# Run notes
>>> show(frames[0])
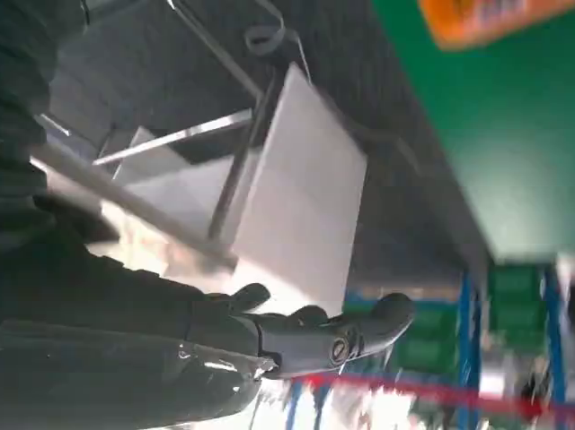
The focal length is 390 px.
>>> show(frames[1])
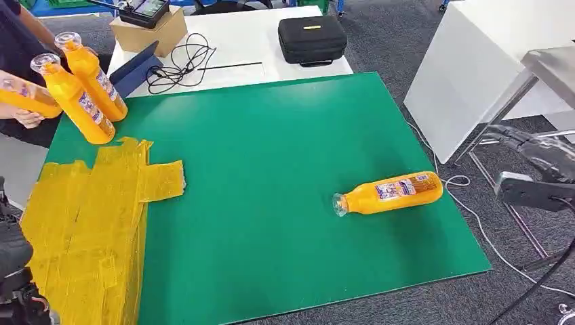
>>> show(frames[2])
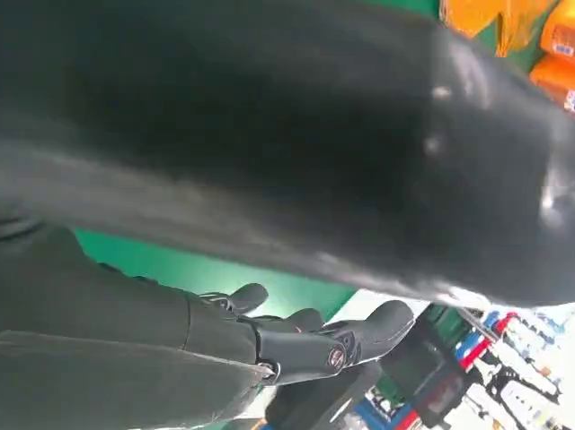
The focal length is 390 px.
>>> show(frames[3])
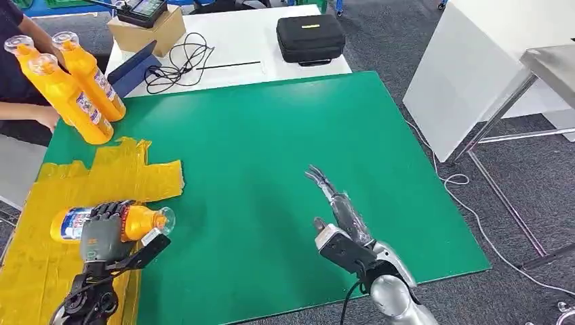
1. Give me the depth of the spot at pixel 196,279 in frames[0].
About 99.5 cm
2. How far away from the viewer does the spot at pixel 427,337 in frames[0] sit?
About 227.7 cm
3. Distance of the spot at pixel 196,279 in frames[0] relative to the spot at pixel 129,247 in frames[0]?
About 18.2 cm
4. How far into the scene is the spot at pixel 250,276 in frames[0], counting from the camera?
About 105.6 cm
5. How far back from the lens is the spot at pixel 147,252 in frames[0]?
About 92.0 cm
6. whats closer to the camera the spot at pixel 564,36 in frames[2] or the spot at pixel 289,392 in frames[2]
The spot at pixel 564,36 in frames[2]
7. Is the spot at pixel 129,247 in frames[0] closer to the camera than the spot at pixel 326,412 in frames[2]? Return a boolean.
False
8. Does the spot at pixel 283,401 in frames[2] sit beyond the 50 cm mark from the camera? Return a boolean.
True
